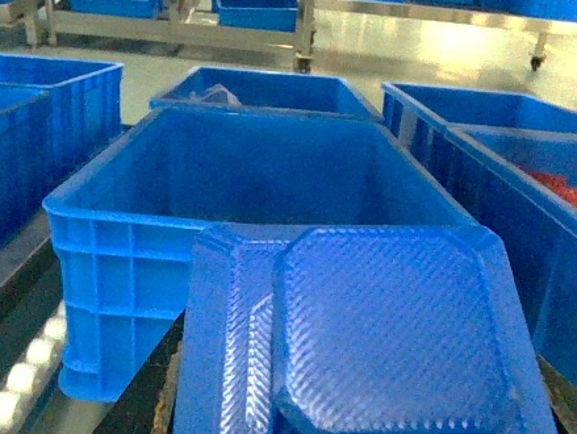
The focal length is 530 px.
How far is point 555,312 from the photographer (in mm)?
467

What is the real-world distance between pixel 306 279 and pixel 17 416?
1.429 feet

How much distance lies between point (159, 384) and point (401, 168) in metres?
0.548

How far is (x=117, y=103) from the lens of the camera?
3.816 ft

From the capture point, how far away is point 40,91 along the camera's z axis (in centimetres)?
77.5

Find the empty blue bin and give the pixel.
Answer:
[256, 212]

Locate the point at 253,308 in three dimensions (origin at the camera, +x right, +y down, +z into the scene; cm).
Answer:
(-0.4, 1.1, 6.6)

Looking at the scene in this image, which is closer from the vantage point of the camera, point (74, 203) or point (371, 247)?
point (371, 247)

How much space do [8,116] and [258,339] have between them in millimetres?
681

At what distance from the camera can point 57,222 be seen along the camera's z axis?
0.354 m

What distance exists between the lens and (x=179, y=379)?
6.7 cm

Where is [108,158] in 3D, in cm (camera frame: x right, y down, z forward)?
(-16.6, -5.4, 48.3)

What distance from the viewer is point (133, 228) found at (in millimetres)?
350

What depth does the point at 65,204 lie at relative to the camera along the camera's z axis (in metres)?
0.371

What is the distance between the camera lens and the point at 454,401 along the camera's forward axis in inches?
2.41

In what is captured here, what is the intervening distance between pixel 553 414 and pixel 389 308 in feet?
0.090

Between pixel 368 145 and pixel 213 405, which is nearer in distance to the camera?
pixel 213 405

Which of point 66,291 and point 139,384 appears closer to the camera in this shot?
point 139,384
